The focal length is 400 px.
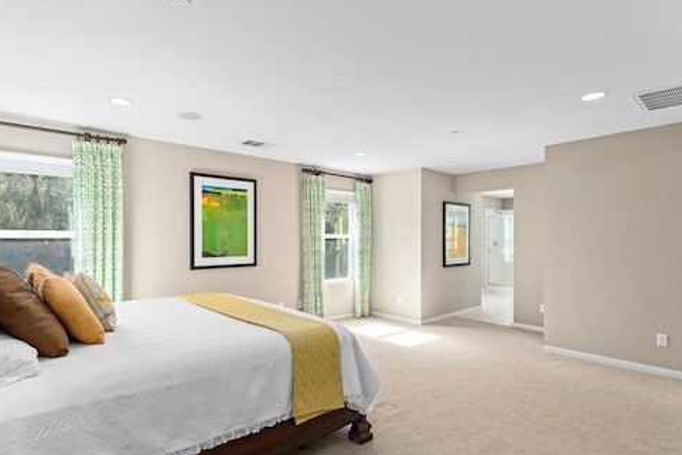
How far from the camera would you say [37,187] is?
11.6 feet

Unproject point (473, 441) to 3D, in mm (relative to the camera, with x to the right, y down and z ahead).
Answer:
(857, 1408, 2606)

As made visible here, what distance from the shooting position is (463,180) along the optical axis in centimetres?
691

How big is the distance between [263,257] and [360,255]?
1878 mm

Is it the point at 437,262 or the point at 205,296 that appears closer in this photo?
the point at 205,296

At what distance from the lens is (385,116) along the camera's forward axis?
12.1 ft

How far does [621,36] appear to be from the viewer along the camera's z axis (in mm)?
2349

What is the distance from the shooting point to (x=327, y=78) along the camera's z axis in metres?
2.80

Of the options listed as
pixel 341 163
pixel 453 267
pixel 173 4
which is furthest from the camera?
pixel 453 267

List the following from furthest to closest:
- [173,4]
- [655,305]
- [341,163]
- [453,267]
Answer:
[453,267] → [341,163] → [655,305] → [173,4]

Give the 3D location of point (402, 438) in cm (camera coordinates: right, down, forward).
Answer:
(40, 141, 261)

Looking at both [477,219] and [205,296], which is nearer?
[205,296]

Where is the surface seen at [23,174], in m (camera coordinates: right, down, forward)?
(-2.91, -0.48, 3.47)

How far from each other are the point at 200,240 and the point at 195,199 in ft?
1.56

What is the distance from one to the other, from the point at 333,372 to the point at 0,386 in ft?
5.42

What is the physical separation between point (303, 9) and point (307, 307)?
14.1 ft

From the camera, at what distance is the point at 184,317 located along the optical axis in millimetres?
2791

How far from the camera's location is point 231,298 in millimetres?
3554

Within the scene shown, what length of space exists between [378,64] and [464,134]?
2062 millimetres

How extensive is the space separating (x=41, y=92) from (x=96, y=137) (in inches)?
36.0

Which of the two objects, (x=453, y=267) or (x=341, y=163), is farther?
(x=453, y=267)

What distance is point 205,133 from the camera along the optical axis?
13.4ft

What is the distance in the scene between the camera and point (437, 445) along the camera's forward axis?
2.53 meters
